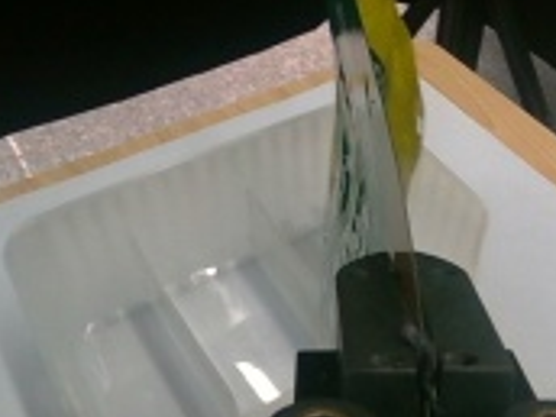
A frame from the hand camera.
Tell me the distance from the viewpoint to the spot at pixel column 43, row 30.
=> About 51.2 inches
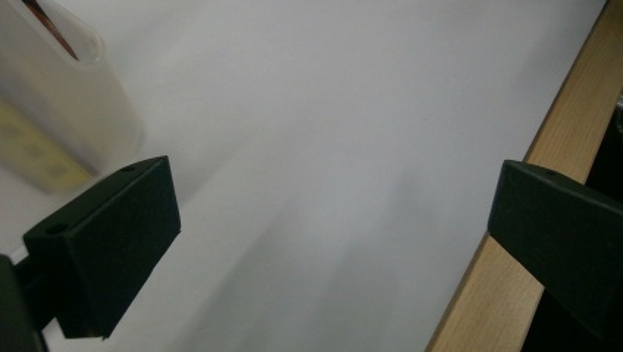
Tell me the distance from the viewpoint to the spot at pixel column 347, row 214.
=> About 5.5 inches
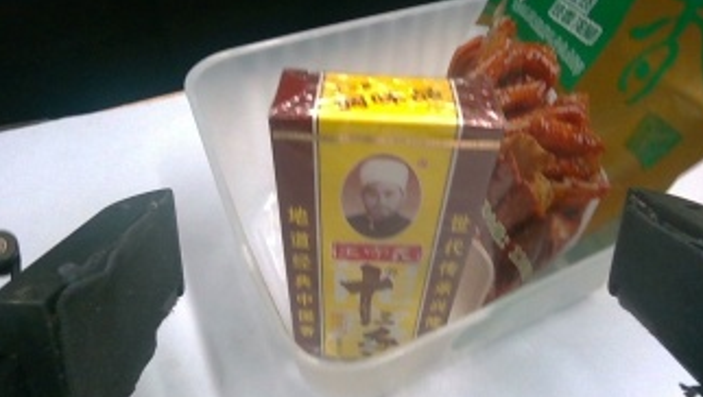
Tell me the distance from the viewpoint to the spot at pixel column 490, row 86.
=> About 5.0 inches
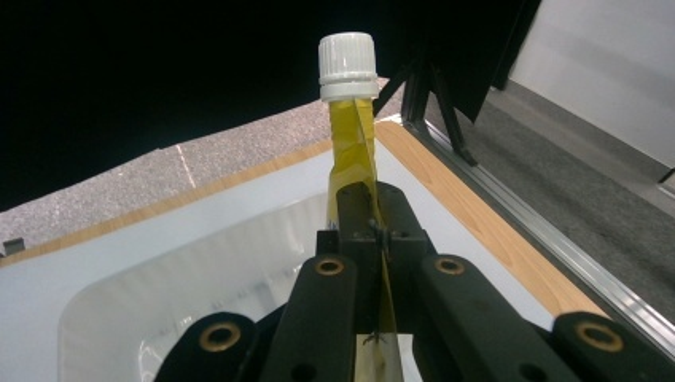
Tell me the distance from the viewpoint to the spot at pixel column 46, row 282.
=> About 14.0 inches
